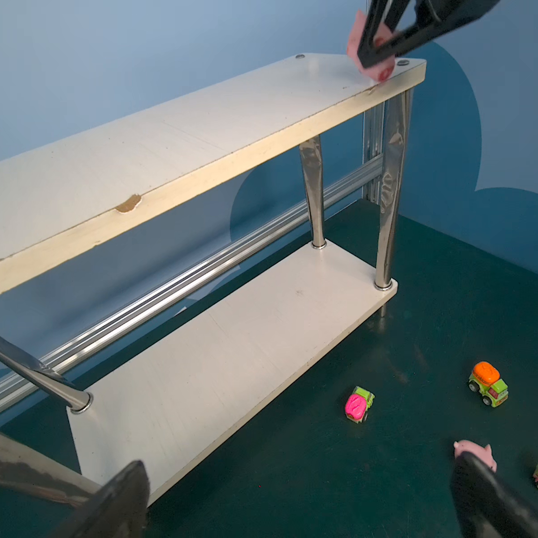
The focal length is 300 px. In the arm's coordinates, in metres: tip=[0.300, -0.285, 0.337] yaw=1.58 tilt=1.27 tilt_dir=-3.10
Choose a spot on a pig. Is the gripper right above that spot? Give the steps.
Pig: at (379, 70)
Spot straight below the gripper: below the image
Gap right in the image ~ 0.077 m
Gap up in the image ~ 0.267 m
Image right, in the arm's axes = (cos(yaw), sin(yaw)) = (cos(1.58), sin(1.58)) = (-0.009, 1.000)
Image up, in the arm's axes = (-sin(yaw), cos(yaw)) = (-1.000, -0.009)
Move = gap right * image right + gap up * image up = 0.077 * (-0.009, 1.000) + 0.267 * (-1.000, -0.009) = (-0.268, 0.075) m
Target = tip + move = (0.300, -0.285) + (-0.268, 0.075) = (0.032, -0.210) m
Length of the move = sqrt((-0.268)**2 + 0.075**2) = 0.278 m
Lined up (within 0.02 m)? 0.278 >= 0.02, so no
